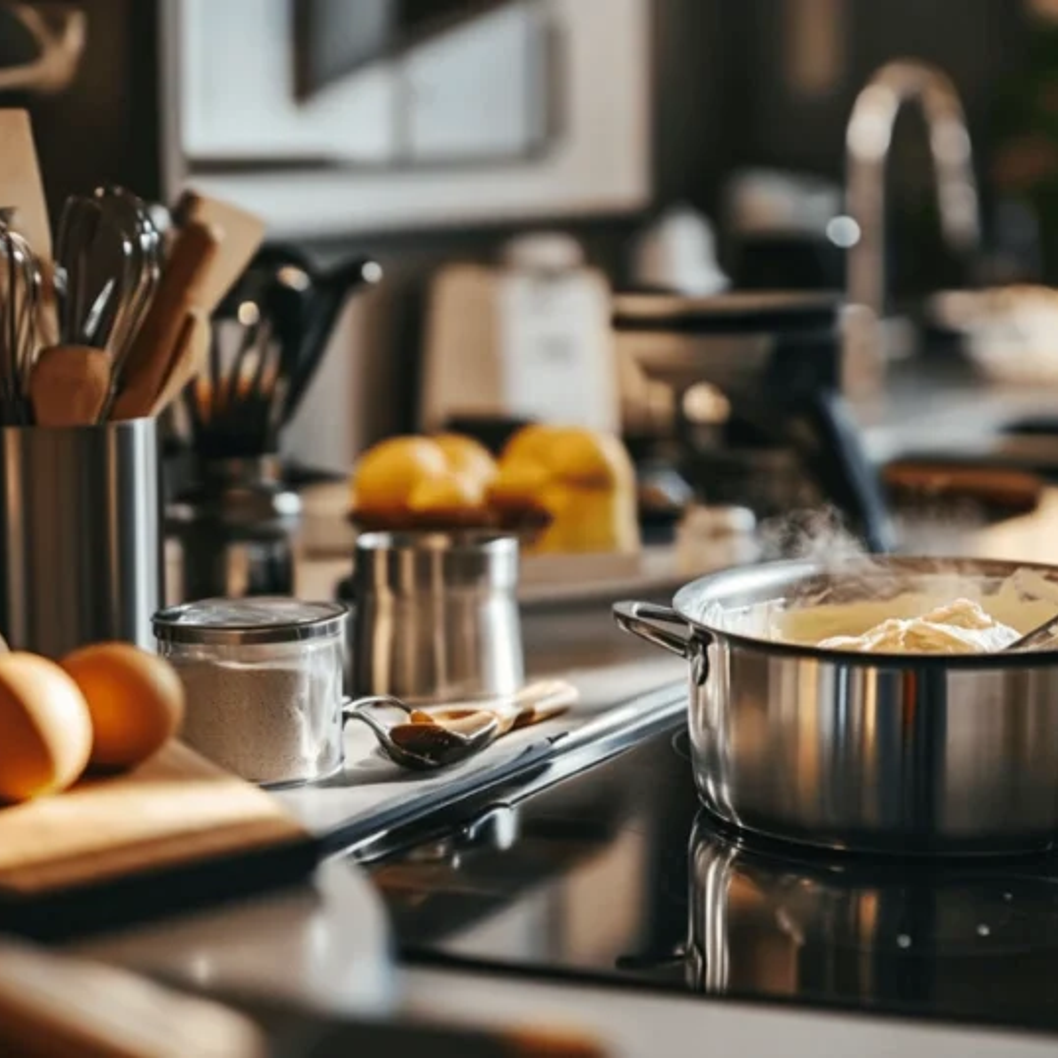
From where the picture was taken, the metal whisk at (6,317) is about 2009 mm away.
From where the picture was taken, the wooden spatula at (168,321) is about 2089 mm away.
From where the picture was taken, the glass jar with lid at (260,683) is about 1896 mm away.
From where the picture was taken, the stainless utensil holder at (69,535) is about 1998 mm away.
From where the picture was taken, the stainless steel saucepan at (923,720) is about 1767 mm away.
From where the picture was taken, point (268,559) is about 2461 mm away.
